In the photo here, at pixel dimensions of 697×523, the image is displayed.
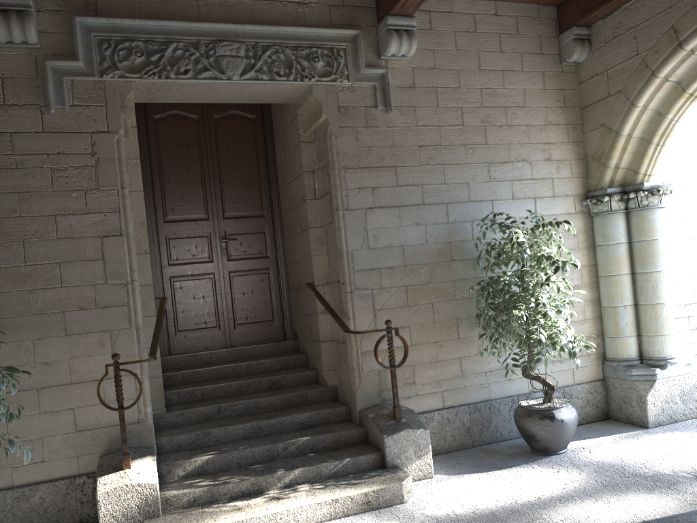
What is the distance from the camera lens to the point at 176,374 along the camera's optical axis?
174 inches

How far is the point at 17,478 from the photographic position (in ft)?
10.8

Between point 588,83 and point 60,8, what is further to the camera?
point 588,83

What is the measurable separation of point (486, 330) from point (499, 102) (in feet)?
5.56

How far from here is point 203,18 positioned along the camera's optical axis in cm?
369

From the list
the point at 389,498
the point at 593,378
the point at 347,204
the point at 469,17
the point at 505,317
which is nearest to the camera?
the point at 389,498

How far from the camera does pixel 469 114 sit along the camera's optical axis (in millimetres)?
4291

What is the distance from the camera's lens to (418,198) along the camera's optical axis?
13.6ft

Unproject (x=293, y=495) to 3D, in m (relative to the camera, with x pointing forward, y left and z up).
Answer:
(3.26, 0.30, -1.11)

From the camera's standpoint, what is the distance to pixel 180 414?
3.95 meters

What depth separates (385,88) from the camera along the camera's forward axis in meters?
4.06

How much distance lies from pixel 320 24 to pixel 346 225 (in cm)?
133

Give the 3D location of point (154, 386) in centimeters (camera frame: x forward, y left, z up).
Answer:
(392, 126, -63)

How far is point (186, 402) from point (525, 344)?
231cm

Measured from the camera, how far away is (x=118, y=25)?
3512mm

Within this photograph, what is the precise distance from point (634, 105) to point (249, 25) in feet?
8.63

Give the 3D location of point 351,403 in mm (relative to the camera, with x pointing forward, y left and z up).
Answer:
(4046, -21, -764)

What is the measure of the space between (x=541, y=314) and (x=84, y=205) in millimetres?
2815

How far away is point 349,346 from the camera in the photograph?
4.00 metres

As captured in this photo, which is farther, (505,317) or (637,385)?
(637,385)

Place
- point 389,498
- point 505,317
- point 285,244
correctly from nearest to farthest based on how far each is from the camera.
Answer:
point 389,498 → point 505,317 → point 285,244

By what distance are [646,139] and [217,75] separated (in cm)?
297

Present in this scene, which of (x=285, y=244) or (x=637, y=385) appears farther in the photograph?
(x=285, y=244)
